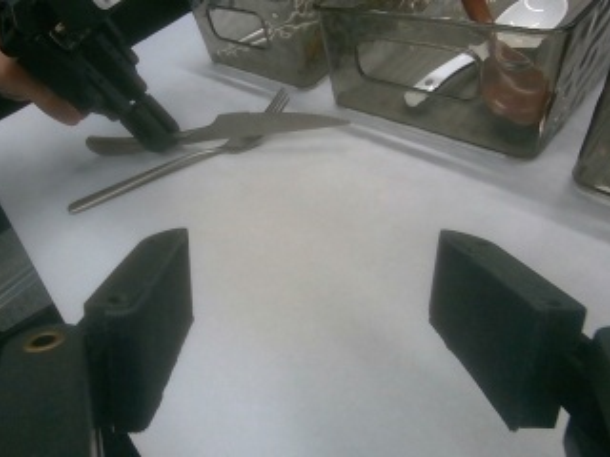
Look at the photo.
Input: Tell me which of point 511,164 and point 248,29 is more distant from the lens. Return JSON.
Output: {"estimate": "point 248,29"}
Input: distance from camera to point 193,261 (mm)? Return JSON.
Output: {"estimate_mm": 249}
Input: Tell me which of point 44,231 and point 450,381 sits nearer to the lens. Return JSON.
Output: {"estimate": "point 450,381"}
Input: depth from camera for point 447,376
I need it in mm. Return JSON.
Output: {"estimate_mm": 177}
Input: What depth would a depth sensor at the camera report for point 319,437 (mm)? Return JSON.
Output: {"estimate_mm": 170}
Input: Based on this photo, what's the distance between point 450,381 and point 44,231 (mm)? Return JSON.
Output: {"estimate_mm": 293}
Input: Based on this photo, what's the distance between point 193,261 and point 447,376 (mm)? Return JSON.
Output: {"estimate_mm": 152}
